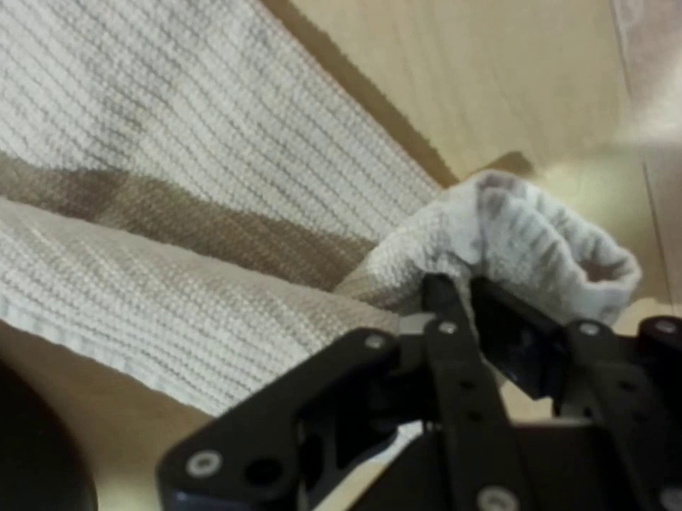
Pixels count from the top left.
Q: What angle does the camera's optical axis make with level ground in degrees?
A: ~62°.
